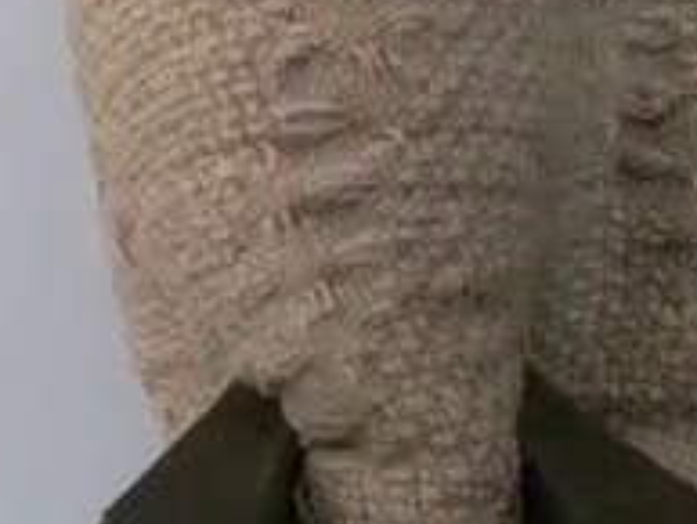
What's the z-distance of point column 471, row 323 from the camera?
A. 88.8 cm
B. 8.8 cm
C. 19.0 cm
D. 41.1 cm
B.
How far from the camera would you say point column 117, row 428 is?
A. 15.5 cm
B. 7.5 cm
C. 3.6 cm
A.
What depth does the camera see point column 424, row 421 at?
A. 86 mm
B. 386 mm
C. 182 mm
A.
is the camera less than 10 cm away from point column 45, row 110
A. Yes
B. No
B.
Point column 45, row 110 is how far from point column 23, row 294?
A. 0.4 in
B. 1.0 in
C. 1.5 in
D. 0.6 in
B.
